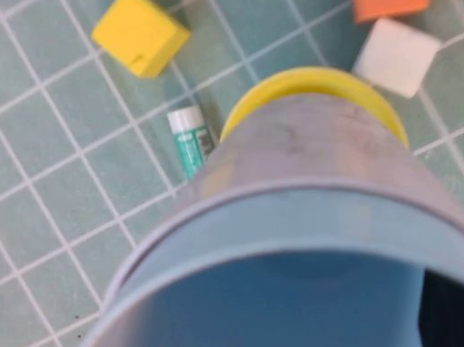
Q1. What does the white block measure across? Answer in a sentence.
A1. The breadth of the white block is about 1.3 inches.

